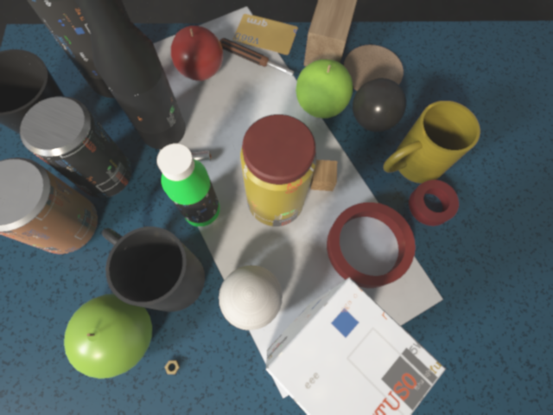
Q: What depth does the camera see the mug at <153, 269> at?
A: about 42 centimetres
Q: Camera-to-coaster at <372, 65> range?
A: about 52 centimetres
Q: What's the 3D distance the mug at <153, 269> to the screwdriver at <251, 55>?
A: about 32 centimetres
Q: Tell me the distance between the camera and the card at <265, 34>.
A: about 54 centimetres
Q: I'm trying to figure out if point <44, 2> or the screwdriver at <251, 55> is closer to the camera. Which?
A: point <44, 2>
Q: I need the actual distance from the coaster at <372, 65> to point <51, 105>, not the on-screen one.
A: about 41 centimetres
